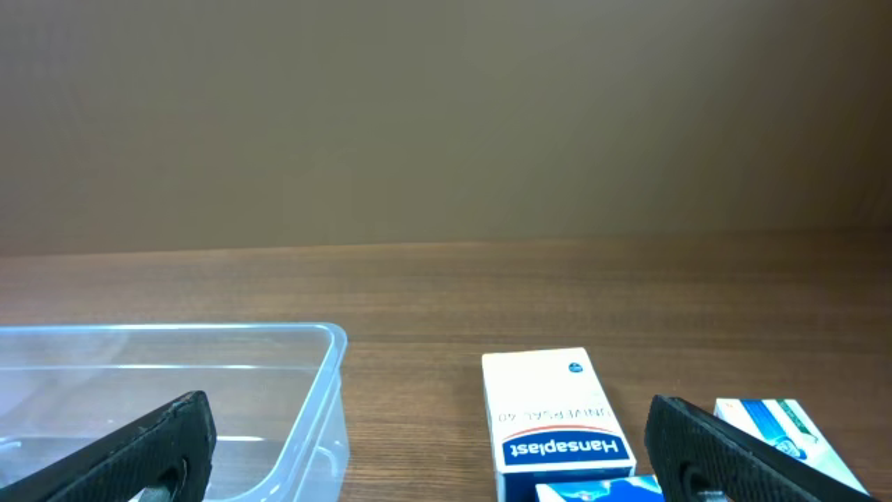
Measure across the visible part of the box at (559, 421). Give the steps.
Real span ~ 8.0 cm
Opposite edges: (489, 430), (613, 415)
Span in the image = sqrt((613 - 489)**2 + (430 - 415)**2) = 125 px
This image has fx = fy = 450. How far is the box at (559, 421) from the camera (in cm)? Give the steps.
Distance = focal length * real span / span in the image = 450 * 8.0 / 125 = 28.8 cm
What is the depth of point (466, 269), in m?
0.56
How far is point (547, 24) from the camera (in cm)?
51.0
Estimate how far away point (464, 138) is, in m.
0.57
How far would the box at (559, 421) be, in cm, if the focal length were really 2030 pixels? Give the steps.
Distance = focal length * real span / span in the image = 2030 * 8.0 / 125 = 129.9 cm
